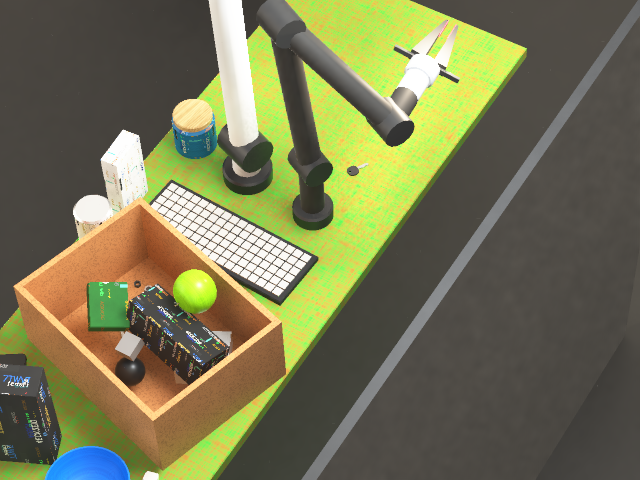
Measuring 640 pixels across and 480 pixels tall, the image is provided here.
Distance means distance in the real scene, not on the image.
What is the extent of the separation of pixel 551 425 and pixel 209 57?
153.7 centimetres

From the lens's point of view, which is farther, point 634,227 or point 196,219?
point 634,227

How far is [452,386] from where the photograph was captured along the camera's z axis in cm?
337.9

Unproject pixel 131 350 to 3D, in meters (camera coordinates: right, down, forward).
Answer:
(-0.344, 0.202, 3.483)

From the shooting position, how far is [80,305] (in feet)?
11.98

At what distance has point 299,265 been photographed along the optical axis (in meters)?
3.68

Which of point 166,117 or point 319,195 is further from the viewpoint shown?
point 166,117

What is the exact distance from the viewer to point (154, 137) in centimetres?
503.5

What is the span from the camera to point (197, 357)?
3.42 meters

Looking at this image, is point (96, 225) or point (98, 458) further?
point (96, 225)

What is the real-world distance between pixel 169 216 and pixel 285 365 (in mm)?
433

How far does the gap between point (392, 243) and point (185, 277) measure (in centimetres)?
141.3

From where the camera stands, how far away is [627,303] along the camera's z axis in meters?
4.47

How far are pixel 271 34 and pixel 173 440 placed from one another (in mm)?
740

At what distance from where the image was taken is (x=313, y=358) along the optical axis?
4.59m

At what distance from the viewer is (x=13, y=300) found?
4.73 m

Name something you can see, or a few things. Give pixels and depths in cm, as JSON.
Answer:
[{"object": "block", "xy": [129, 346], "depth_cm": 348.7}, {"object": "box", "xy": [174, 334], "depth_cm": 344.8}]

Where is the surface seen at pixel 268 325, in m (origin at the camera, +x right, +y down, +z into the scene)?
(-0.092, 0.153, 3.409)
